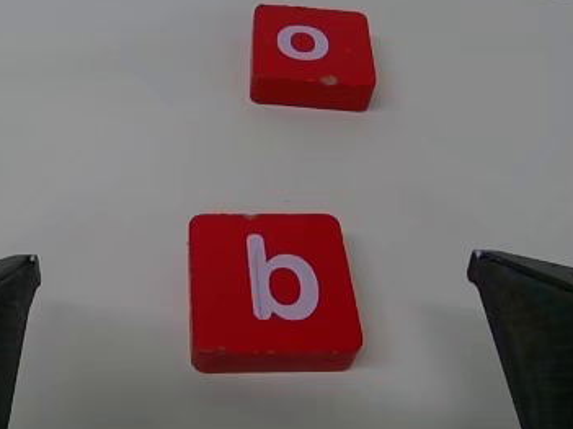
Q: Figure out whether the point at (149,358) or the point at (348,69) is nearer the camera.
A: the point at (149,358)
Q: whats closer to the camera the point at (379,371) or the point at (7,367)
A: the point at (7,367)
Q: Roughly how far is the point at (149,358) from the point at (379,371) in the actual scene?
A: 4.3 cm
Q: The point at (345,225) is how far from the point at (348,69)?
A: 4.1 cm
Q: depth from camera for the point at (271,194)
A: 14.6 cm
